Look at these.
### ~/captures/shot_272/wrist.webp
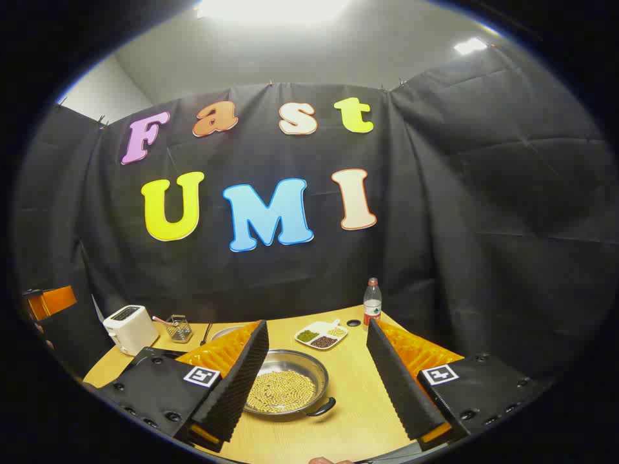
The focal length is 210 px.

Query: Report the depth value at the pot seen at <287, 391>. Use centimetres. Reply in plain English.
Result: The pot seen at <287, 391> sits 36.7 cm from the camera.
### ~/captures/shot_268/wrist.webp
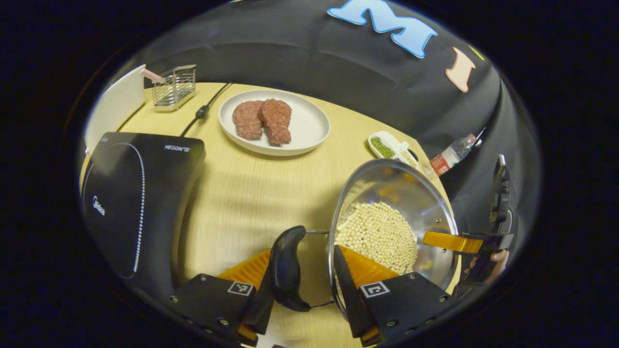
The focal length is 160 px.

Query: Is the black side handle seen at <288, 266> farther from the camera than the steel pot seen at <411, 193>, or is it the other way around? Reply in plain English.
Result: Given the black side handle seen at <288, 266> and the steel pot seen at <411, 193>, the farther one from the lens is the steel pot.
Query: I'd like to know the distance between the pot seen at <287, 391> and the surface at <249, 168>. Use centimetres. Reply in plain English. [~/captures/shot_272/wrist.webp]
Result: The Euclidean distance from the pot seen at <287, 391> to the surface at <249, 168> measures 88.7 cm.
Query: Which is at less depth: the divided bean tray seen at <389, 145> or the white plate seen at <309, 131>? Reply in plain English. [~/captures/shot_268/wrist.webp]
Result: Out of the divided bean tray seen at <389, 145> and the white plate seen at <309, 131>, closest to the camera is the white plate.
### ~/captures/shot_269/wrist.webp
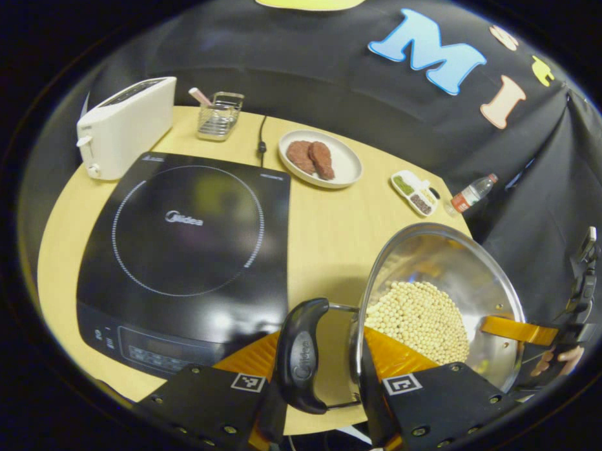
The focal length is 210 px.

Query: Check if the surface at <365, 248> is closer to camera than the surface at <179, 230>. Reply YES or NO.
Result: NO
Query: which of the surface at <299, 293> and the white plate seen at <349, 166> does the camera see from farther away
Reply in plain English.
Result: As for the surface at <299, 293> and the white plate seen at <349, 166>, the farther away is the white plate seen at <349, 166>.
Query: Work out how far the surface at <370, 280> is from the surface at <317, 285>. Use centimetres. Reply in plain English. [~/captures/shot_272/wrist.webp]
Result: The distance of the surface at <370, 280> from the surface at <317, 285> is about 29.1 cm.
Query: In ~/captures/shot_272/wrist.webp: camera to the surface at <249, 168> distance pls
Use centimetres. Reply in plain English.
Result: The z-distance from the camera to the surface at <249, 168> is 80.6 cm.
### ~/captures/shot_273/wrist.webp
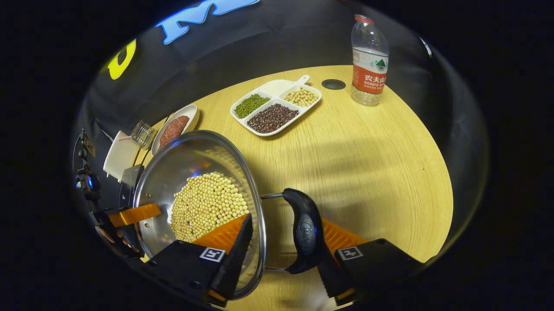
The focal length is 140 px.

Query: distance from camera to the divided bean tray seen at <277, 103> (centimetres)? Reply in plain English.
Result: Along the camera's viewing axis, the divided bean tray seen at <277, 103> is 24.9 cm out.
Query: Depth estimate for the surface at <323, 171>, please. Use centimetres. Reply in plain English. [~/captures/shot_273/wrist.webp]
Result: The estimated depth of the surface at <323, 171> from the camera is 16.6 cm.
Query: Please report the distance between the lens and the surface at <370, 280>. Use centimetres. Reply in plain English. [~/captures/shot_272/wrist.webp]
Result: The surface at <370, 280> sits 64.4 cm from the camera.
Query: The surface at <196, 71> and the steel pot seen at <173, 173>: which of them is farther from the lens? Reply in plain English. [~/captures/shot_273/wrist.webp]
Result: Looking at the surface at <196, 71> and the steel pot seen at <173, 173>, the one further back is the surface at <196, 71>.
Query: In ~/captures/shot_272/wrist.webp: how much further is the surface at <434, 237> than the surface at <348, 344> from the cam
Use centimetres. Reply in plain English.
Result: Relative to the surface at <348, 344>, the surface at <434, 237> is further back by 21.1 cm.
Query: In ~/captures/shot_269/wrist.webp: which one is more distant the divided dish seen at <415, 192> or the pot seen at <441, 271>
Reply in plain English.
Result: Between the divided dish seen at <415, 192> and the pot seen at <441, 271>, the one lying at greater depth is the divided dish.
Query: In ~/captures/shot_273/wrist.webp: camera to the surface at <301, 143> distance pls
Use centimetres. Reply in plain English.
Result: The surface at <301, 143> sits 19.7 cm from the camera.
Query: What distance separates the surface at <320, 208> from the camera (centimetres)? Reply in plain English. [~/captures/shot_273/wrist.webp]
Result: The surface at <320, 208> lies at roughly 14.3 cm from the camera.
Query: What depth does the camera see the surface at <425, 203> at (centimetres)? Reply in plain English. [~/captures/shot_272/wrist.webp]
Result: The estimated depth of the surface at <425, 203> from the camera is 85.7 cm.
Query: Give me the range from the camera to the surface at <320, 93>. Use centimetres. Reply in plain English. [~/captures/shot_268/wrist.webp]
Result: The surface at <320, 93> appears at a camera distance of 44.4 cm.
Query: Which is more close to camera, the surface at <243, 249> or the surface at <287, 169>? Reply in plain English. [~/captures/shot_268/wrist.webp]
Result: Weighing the surface at <243, 249> against the surface at <287, 169> for camera distance, the nearer is the surface at <243, 249>.
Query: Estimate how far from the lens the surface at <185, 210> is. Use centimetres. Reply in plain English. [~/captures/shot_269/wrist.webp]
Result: The depth of the surface at <185, 210> is 26.0 cm.
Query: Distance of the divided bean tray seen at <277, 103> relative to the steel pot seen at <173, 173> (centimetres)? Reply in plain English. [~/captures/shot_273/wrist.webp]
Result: The vector from the steel pot seen at <173, 173> to the divided bean tray seen at <277, 103> has a length of 24.7 cm.
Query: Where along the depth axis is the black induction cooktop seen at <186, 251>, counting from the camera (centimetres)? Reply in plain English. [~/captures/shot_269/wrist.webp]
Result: The picture puts the black induction cooktop seen at <186, 251> at a depth of 22.8 cm.
